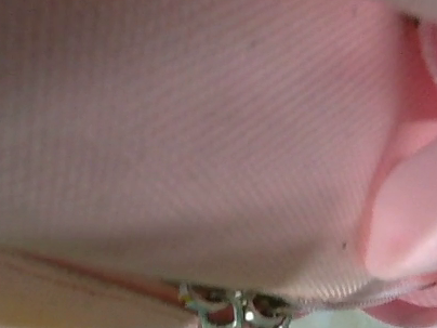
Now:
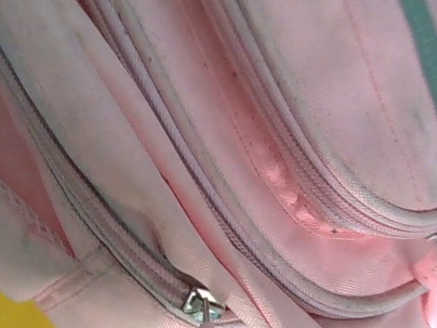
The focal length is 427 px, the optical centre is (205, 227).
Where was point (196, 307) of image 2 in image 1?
moved
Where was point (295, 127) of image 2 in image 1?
out of view
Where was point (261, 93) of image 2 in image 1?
out of view
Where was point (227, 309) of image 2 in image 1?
moved
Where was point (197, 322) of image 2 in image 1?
moved
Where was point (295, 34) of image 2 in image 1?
out of view
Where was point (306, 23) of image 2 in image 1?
out of view
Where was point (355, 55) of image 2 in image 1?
out of view
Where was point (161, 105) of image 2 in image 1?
out of view
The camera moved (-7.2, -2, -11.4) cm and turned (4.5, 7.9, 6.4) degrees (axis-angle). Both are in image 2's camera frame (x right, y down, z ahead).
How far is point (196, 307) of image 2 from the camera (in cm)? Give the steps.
In image 1: it moved, so can't triangulate
Depth by eye ≈ 12.2 cm
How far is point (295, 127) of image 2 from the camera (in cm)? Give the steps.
In image 1: out of view, so can't triangulate
Depth by eye ≈ 12.9 cm
